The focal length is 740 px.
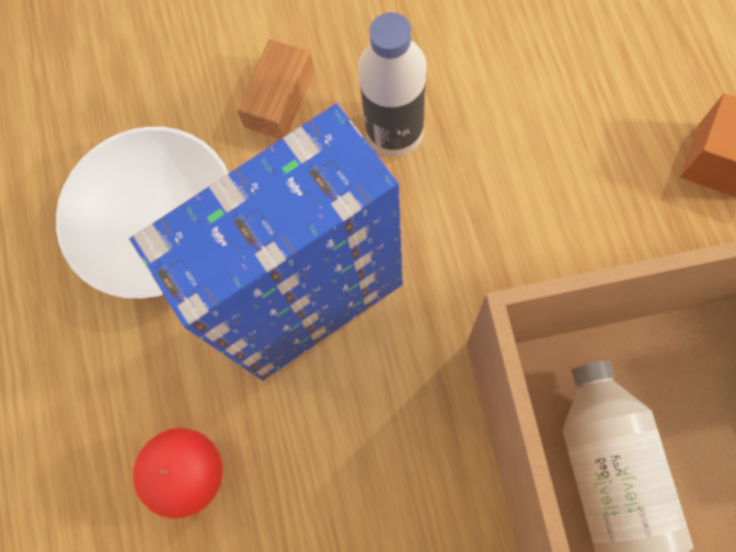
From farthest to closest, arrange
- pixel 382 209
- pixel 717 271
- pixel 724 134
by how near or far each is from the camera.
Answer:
pixel 724 134, pixel 717 271, pixel 382 209

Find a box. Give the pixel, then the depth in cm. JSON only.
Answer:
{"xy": [282, 245], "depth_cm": 41.5}

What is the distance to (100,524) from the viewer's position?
0.600 meters

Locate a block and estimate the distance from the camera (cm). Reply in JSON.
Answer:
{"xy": [276, 89], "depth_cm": 65.7}

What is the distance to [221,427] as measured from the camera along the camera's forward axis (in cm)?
61.6

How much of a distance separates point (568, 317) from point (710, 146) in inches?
7.59

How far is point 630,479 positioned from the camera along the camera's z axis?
0.522m

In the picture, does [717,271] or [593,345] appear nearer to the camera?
[717,271]

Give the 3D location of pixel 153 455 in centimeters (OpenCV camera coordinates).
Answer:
(-16.1, 13.5, 55.3)

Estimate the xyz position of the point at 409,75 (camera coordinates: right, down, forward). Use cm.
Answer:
(3.1, -15.1, 55.7)

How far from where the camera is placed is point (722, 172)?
617mm

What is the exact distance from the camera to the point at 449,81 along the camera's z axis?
27.16 inches

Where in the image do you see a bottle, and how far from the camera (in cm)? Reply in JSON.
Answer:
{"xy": [621, 468], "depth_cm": 52.4}

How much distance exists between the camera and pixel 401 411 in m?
0.611

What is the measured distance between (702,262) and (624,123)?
249mm

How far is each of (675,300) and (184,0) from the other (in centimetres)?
53.4

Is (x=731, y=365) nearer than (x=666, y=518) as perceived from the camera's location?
No

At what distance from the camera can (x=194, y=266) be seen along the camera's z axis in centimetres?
41.5

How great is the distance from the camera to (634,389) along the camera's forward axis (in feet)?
1.978

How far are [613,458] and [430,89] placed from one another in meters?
0.362
